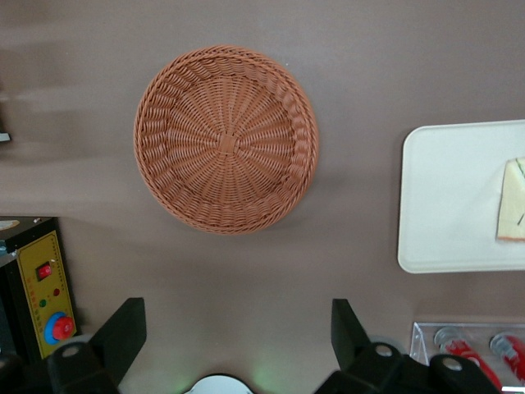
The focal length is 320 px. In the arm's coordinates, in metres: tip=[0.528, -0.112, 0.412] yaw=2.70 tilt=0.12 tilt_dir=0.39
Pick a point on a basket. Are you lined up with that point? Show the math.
Basket: pixel (226, 143)
Spot straight below the gripper: (274, 174)
Gap right in the picture ≈ -0.080 m
Gap up in the picture ≈ 0.053 m
Picture right, in the arm's axes = (cos(yaw), sin(yaw)) = (cos(2.70), sin(2.70)) = (-0.904, 0.427)
Picture up, in the arm's axes = (-sin(yaw), cos(yaw)) = (-0.427, -0.904)
Move = gap right × picture right + gap up × picture up = -0.080 × (-0.904, 0.427) + 0.053 × (-0.427, -0.904) = (0.050, -0.082) m
Goal = tip + move = (0.528, -0.112) + (0.050, -0.082) = (0.578, -0.194) m
Length of the move = √(0.050² + (-0.082)²) = 0.096 m
Lined up (within 0.02 m)? 0.096 ≥ 0.02, so no
